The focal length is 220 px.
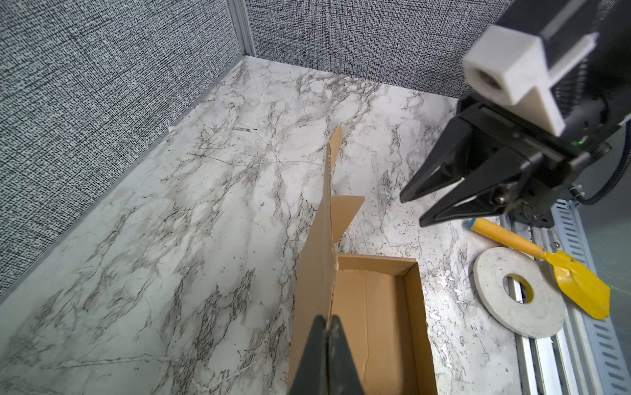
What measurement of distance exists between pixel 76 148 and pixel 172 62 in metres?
0.27

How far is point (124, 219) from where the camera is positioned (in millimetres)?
385

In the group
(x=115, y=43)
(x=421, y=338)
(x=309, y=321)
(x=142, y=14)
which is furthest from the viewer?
(x=142, y=14)

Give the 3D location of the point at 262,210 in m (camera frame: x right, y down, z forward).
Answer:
(-0.112, 0.014, 0.399)

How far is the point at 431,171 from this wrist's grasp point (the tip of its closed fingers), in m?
0.16

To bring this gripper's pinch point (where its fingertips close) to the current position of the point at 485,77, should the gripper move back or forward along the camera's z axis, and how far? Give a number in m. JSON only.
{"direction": "forward", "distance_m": 0.040}

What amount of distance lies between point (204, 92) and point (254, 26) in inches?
10.84

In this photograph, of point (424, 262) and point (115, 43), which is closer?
point (424, 262)

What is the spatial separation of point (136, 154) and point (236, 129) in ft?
0.71

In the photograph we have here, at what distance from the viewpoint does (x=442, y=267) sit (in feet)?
1.16

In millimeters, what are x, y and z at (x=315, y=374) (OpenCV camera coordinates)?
(-3, 46, 64)

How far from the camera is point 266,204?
40.6 centimetres

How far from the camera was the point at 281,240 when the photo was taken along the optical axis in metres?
0.37

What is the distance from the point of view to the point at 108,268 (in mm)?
342

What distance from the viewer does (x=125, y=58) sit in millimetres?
429

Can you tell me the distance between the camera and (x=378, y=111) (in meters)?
0.56

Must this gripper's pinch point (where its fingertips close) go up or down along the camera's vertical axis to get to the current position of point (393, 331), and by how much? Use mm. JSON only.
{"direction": "down", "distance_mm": 113}

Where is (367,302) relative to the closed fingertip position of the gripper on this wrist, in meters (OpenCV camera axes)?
(0.063, 0.083, 0.225)

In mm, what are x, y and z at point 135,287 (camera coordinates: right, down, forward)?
(-281, 118, 328)

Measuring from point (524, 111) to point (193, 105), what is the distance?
635 millimetres

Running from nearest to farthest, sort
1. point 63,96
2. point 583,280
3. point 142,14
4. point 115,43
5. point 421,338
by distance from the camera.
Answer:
point 421,338 < point 583,280 < point 63,96 < point 115,43 < point 142,14

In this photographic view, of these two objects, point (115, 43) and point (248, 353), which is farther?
point (115, 43)

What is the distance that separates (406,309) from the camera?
0.32 metres

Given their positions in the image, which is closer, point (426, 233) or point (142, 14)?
point (426, 233)

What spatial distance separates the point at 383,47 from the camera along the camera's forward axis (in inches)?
24.38

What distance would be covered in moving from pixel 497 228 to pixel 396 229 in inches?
6.23

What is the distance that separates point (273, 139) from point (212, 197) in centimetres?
17.6
